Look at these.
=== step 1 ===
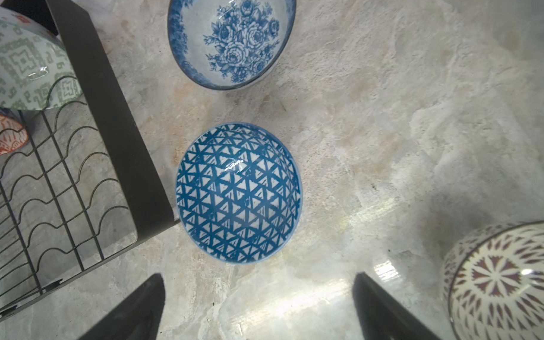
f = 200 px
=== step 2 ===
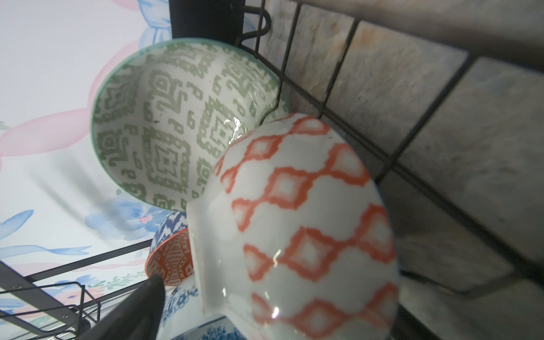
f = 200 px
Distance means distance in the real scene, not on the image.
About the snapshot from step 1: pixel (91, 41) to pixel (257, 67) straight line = 19.5 centimeters
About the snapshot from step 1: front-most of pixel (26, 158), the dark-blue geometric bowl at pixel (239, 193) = The dark-blue geometric bowl at pixel (239, 193)
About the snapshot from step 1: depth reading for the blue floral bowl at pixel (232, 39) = 21.8 centimeters
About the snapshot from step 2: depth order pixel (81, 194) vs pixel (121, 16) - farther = Pixel (81, 194)
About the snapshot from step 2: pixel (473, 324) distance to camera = 7.6 centimeters
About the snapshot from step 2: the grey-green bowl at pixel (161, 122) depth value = 12.8 centimeters
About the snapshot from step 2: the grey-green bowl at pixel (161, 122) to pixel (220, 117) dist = 3.8 centimeters
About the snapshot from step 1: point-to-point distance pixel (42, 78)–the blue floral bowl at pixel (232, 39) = 26.8 centimeters
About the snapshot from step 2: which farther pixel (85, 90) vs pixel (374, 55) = Pixel (85, 90)
